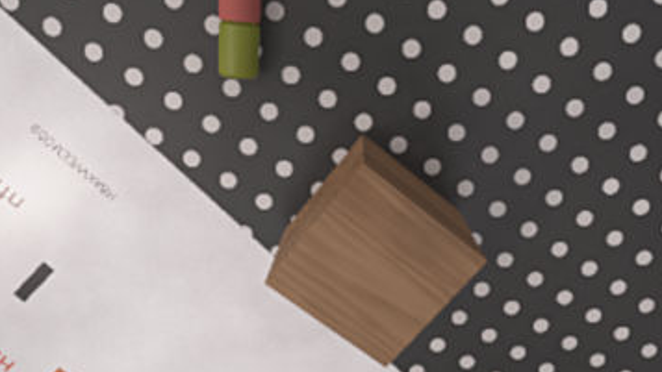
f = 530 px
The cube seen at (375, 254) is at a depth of 12.4 cm.
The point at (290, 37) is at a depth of 14.9 cm.
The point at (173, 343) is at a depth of 17.7 cm.
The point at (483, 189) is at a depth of 15.7 cm.
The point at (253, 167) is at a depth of 16.0 cm.
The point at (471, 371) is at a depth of 17.4 cm.
